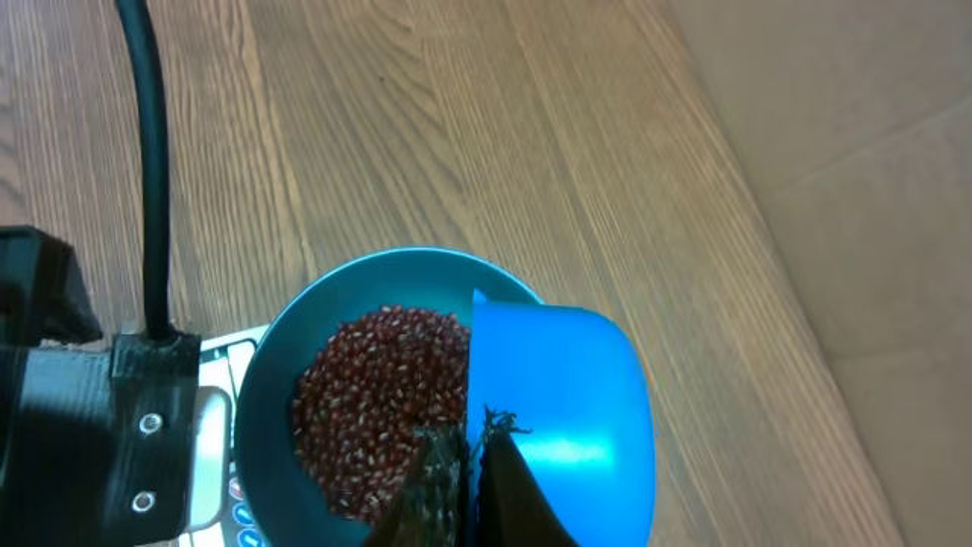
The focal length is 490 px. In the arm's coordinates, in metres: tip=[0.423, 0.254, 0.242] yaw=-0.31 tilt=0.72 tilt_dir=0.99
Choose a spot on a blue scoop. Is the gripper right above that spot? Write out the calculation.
Blue scoop: at (570, 411)
Where the gripper would land: (403, 419)
Offset right in the image ≈ 0.018 m
Offset up in the image ≈ 0.008 m
Image right, in the arm's axes = (cos(yaw), sin(yaw)) = (cos(-0.31), sin(-0.31)) = (0.952, -0.305)
Image up, in the arm's axes = (-sin(yaw), cos(yaw)) = (0.305, 0.952)
Move = offset right · image right + offset up · image up = 0.018 · (0.952, -0.305) + 0.008 · (0.305, 0.952) = (0.020, 0.002) m
New position = tip + move = (0.423, 0.254) + (0.020, 0.002) = (0.443, 0.256) m
Length of the move = √(0.020² + 0.002²) = 0.02010 m
Lined up (within 0.02 m)? 0.02010 ≥ 0.02, so no
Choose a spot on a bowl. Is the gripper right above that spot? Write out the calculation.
Bowl: at (290, 357)
Where the gripper would land: (403, 419)
Offset right in the image ≈ -0.060 m
Offset up in the image ≈ 0.031 m
Image right, in the arm's axes = (cos(yaw), sin(yaw)) = (cos(-0.31), sin(-0.31)) = (0.952, -0.305)
Image up, in the arm's axes = (-sin(yaw), cos(yaw)) = (0.305, 0.952)
Move = offset right · image right + offset up · image up = -0.060 · (0.952, -0.305) + 0.031 · (0.305, 0.952) = (-0.048, 0.048) m
New position = tip + move = (0.423, 0.254) + (-0.048, 0.048) = (0.375, 0.302) m
Length of the move = √((-0.048)² + 0.048²) = 0.068 m
Lined up (within 0.02 m)? 0.068 ≥ 0.02, so no
